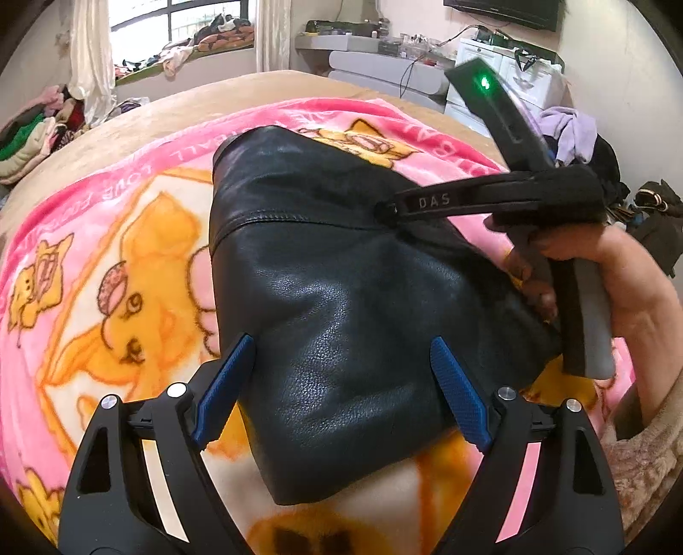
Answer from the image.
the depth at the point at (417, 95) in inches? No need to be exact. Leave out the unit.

49

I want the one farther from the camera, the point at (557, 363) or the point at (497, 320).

point at (557, 363)

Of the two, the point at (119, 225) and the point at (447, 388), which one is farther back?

point at (119, 225)

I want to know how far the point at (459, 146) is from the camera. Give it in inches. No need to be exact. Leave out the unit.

16

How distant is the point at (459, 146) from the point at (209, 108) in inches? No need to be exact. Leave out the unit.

29

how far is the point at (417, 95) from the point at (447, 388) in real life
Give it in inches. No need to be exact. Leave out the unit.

65

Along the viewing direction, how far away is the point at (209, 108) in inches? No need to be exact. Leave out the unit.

25

